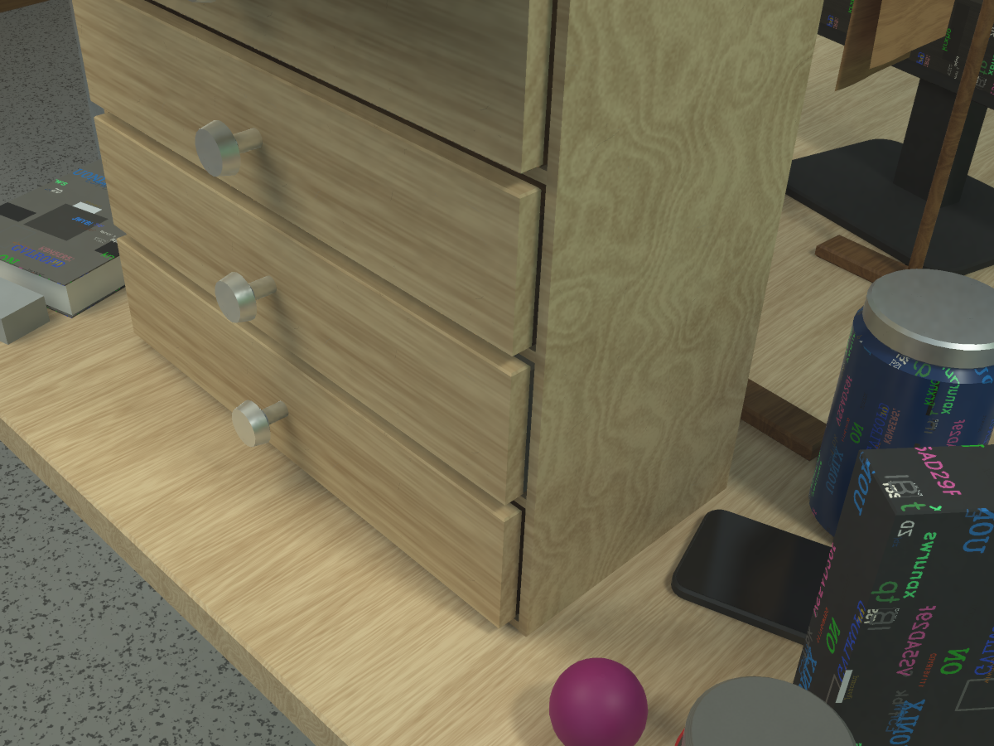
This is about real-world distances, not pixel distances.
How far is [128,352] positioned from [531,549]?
375 millimetres

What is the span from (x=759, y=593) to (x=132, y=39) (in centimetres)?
45.8

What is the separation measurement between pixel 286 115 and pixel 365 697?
285 millimetres

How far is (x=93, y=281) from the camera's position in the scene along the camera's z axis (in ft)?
2.71

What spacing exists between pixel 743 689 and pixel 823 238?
644mm

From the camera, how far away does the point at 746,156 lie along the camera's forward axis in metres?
0.53

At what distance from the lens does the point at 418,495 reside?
1.925 ft

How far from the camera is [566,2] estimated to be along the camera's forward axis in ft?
1.30

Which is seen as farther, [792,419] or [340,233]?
[792,419]

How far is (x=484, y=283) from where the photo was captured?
475 mm

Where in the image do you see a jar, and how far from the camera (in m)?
(909, 377), 0.568 m

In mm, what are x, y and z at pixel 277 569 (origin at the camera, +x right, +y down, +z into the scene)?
(-121, 108, 621)

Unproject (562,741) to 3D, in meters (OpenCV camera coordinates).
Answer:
(0.030, 0.169, 0.514)

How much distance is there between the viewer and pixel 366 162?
503 mm

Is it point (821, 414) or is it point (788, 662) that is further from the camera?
point (821, 414)

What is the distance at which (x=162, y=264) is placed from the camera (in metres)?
0.72

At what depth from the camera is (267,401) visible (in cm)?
67.7
